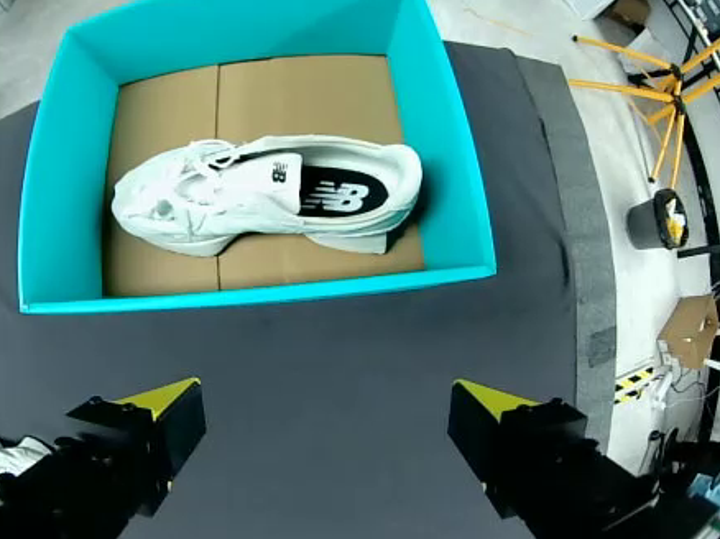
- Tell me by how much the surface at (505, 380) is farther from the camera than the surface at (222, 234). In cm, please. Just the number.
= 9.2
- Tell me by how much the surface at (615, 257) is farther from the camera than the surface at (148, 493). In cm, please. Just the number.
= 123.1
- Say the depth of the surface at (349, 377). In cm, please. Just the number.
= 34.4
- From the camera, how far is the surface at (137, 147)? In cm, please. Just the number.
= 32.5
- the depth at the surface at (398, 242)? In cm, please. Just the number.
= 35.7
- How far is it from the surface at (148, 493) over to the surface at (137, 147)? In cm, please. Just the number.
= 39.3
